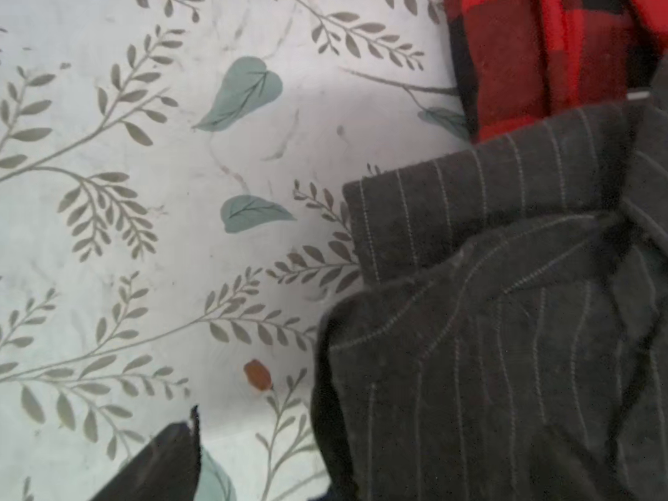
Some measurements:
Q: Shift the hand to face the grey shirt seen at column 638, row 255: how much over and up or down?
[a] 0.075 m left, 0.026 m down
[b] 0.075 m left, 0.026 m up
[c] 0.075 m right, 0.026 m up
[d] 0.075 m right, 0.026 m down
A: [c]
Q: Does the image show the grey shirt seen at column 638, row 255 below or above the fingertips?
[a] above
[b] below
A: [a]
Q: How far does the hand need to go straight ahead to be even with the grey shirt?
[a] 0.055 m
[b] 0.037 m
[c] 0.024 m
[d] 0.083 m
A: [b]
